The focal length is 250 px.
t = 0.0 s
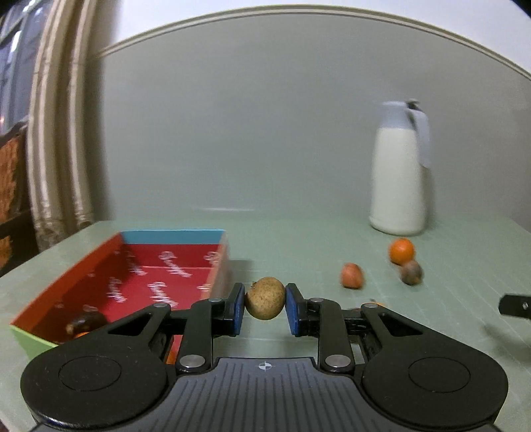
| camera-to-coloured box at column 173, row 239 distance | 13.0 inches. |
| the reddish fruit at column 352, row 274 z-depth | 10.9 inches. |
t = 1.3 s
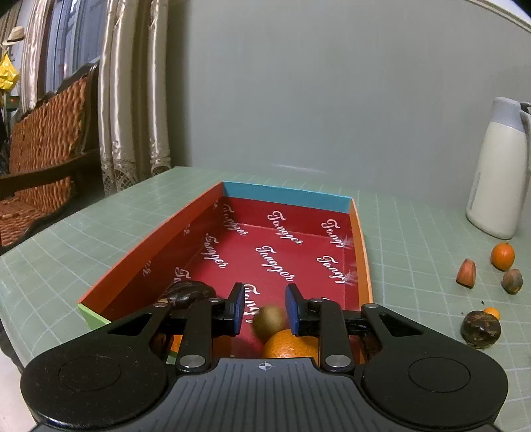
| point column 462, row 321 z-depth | 6.7 inches. |
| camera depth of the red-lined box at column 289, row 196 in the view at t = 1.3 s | 11.7 inches. |
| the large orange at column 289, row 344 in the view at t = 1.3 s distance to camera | 4.9 inches. |
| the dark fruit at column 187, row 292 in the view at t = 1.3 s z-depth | 6.5 inches. |
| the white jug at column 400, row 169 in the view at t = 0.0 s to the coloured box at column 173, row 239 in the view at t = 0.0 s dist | 16.0 inches. |
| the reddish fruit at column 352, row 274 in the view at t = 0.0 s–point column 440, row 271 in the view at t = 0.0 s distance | 6.3 inches. |
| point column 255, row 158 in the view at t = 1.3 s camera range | 23.6 inches. |
